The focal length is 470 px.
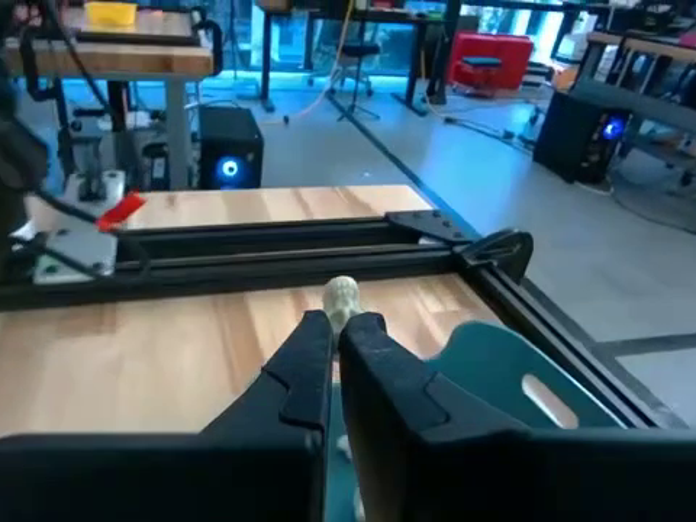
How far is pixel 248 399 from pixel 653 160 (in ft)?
14.772

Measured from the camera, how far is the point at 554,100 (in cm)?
332.3

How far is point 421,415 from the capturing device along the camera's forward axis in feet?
0.211

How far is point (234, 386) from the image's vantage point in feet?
0.903

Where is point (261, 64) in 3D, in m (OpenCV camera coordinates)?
(-0.810, -1.835, 4.317)

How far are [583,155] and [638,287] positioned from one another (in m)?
1.287

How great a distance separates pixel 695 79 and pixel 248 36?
3343 mm

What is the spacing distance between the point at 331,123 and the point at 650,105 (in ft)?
6.836

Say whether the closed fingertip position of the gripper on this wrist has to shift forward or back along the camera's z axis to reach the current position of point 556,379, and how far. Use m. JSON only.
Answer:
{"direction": "forward", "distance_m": 0.130}

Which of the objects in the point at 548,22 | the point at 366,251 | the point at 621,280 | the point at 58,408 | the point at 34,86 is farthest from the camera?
the point at 548,22

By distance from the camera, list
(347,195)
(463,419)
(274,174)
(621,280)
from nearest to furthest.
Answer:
(463,419) → (347,195) → (621,280) → (274,174)

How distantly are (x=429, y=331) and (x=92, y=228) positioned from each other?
0.271 metres

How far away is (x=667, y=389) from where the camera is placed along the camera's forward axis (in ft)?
5.294

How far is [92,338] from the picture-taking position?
291 mm

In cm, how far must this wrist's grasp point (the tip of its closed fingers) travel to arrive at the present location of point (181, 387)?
19.4

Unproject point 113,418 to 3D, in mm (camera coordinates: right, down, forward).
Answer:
(-128, 86, 244)

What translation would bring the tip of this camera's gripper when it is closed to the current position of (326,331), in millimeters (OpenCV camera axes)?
(-3, -4, -17)

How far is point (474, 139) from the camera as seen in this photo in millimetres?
3823

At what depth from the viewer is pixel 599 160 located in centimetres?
318.7

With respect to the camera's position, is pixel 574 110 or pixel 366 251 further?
pixel 574 110

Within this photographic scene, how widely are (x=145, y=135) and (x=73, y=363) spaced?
2408 mm

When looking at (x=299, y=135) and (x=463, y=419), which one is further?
(x=299, y=135)

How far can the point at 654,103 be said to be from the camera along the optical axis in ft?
9.789

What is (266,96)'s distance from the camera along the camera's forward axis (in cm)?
391.6

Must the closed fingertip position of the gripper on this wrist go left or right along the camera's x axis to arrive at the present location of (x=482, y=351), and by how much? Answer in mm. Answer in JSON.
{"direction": "right", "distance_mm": 73}

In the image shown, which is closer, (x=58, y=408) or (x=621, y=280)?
(x=58, y=408)

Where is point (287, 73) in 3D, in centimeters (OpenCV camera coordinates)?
(-59.6, -184.0, 456.0)
